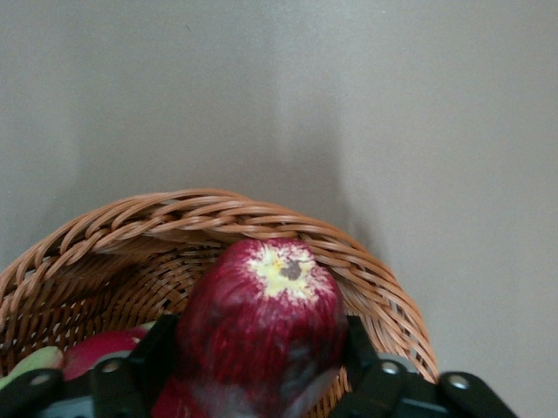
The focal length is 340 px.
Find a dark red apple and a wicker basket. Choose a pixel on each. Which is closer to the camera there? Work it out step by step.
Dark red apple: pixel (262, 314), depth ~ 11.7 cm
Wicker basket: pixel (262, 219), depth ~ 14.1 cm
Comparison: 11.7 < 14.1
Closer: dark red apple
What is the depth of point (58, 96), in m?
0.18
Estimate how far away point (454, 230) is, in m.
0.22
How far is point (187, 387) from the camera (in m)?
0.13
